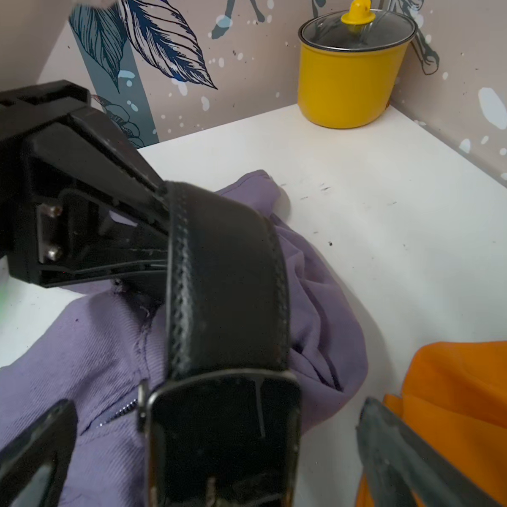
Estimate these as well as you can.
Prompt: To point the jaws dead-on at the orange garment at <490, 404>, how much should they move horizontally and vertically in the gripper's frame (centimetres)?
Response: right by 21.7cm, down by 11.5cm

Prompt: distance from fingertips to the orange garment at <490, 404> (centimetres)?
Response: approx 26.2cm

